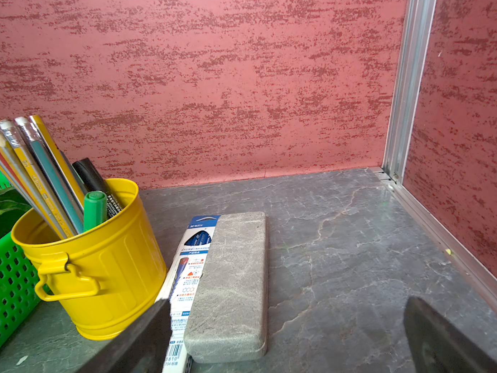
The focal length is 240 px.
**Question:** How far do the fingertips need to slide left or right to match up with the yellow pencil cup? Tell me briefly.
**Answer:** 15.2 cm left to line up with the yellow pencil cup.

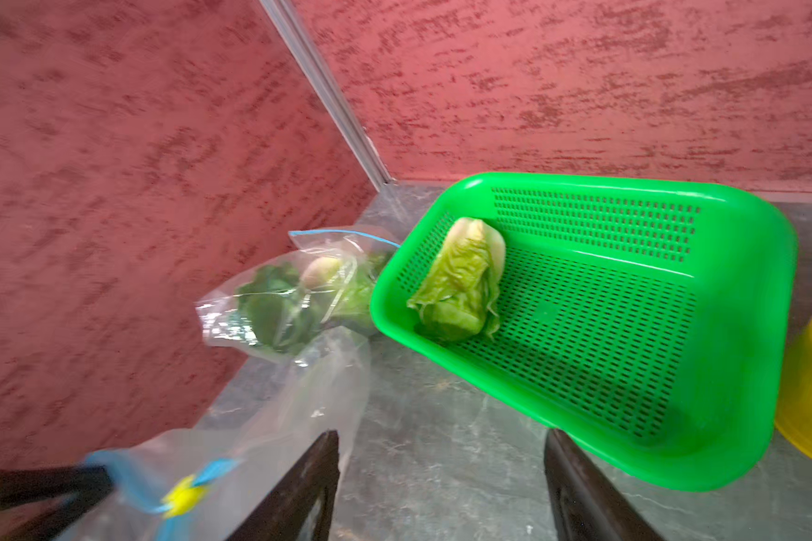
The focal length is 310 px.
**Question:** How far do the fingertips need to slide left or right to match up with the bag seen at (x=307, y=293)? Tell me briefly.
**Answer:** 16.7 cm left to line up with the bag seen at (x=307, y=293).

